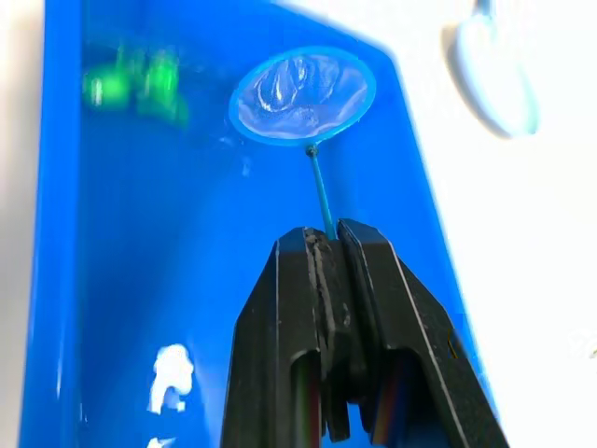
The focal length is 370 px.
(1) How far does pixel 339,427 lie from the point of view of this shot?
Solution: Approx. 0.065 meters
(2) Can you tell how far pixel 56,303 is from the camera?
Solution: Approx. 0.099 meters
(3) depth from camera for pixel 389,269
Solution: Approx. 0.067 meters
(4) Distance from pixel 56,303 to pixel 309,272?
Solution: Approx. 0.077 meters
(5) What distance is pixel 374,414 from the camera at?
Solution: Approx. 0.062 meters
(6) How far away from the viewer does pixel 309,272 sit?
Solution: Approx. 0.067 meters
